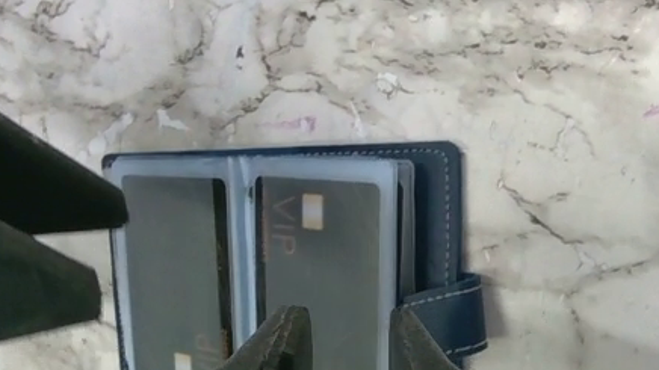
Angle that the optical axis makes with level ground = 56°
